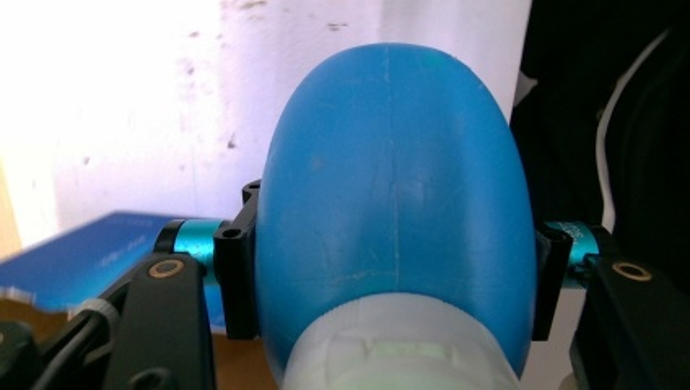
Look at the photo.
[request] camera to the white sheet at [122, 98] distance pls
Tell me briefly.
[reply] The white sheet at [122, 98] is at a depth of 33.8 centimeters.
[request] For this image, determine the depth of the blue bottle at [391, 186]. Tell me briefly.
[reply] Relative to the camera, the blue bottle at [391, 186] sits at a depth of 7.2 centimeters.
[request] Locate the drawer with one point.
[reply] I can't find the drawer in this picture.
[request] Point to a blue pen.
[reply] I can't see the blue pen here.
